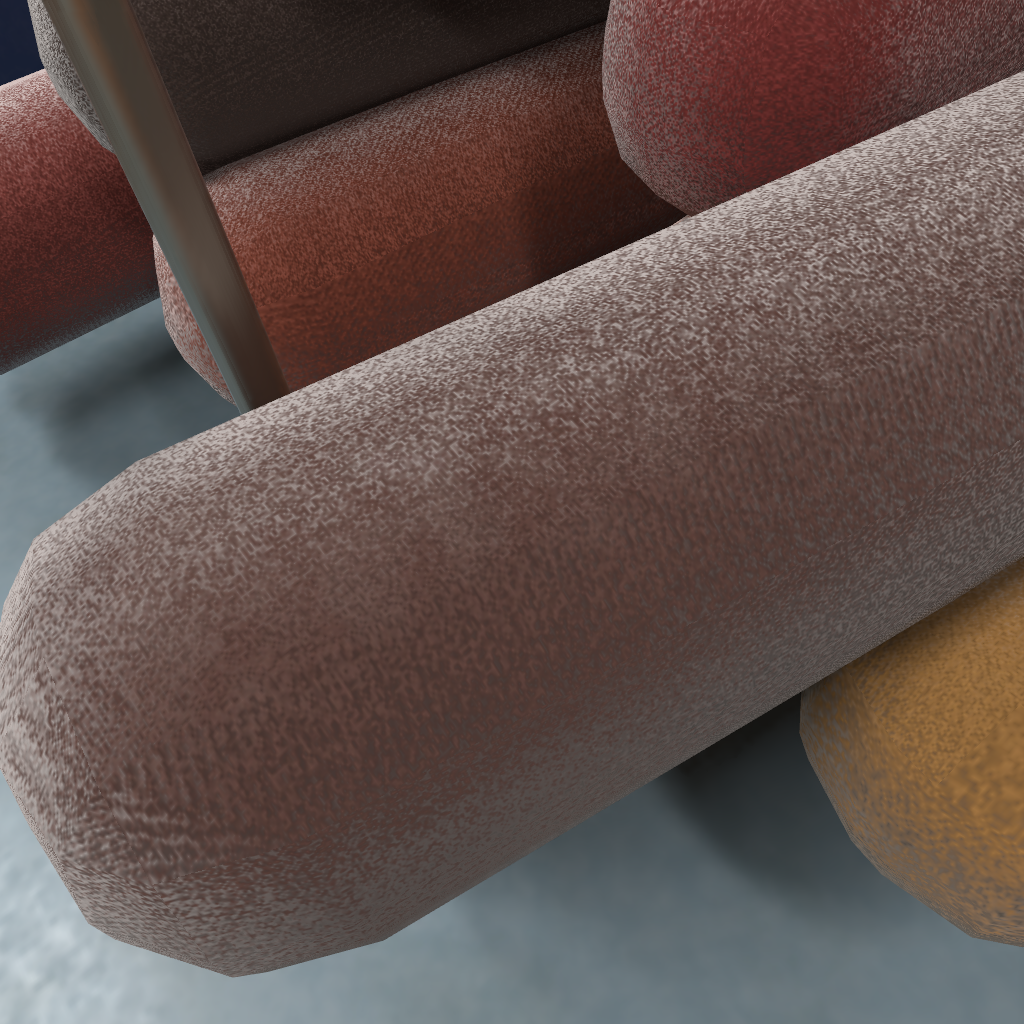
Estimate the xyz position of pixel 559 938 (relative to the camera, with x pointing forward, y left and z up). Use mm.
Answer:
(1482, -76, -680)

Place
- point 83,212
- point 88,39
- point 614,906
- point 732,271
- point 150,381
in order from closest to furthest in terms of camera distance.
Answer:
point 88,39
point 732,271
point 614,906
point 83,212
point 150,381

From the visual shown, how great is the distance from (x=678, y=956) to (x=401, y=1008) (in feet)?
1.44

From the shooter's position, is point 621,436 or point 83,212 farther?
point 83,212

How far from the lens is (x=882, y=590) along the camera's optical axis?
2.566 ft

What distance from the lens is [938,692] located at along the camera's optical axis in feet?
3.06

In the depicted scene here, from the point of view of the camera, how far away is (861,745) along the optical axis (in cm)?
100.9

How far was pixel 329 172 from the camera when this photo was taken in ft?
5.20

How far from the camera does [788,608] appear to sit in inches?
29.00

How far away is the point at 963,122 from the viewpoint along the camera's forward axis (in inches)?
35.56

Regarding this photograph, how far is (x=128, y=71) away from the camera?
640 millimetres

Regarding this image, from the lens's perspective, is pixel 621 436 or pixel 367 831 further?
pixel 621 436

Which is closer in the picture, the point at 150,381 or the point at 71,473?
the point at 71,473

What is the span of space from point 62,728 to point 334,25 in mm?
1275

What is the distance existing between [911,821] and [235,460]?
768mm

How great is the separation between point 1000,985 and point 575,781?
3.465ft

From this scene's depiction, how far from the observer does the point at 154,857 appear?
24.31 inches

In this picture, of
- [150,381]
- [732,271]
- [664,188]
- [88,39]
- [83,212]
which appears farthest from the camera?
[150,381]

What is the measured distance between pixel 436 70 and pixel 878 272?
115.5 cm

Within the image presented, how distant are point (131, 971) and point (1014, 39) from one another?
188.0 cm

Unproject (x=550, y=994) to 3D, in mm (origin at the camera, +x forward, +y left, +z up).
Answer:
(1433, -59, -744)

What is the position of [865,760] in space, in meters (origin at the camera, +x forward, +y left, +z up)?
(1.006, -0.382, -0.269)

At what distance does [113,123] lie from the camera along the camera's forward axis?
0.66 metres
